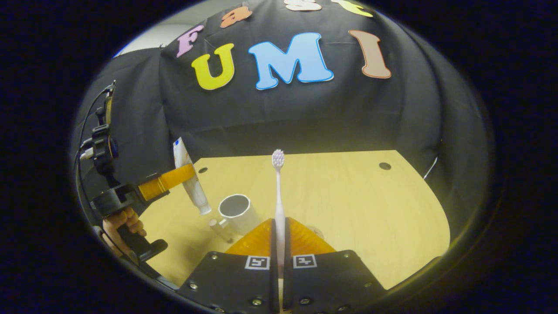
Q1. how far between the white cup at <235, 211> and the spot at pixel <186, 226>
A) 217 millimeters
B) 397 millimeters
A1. A

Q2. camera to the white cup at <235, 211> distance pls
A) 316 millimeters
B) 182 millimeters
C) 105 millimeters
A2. A

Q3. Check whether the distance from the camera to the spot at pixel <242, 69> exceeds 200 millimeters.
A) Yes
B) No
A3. A

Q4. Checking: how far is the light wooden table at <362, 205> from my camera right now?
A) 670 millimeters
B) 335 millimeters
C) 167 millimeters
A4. B

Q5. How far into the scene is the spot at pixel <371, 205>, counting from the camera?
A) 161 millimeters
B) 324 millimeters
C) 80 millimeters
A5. B

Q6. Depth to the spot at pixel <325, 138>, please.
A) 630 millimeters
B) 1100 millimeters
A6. A

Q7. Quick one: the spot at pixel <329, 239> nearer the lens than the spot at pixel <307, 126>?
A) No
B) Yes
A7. B

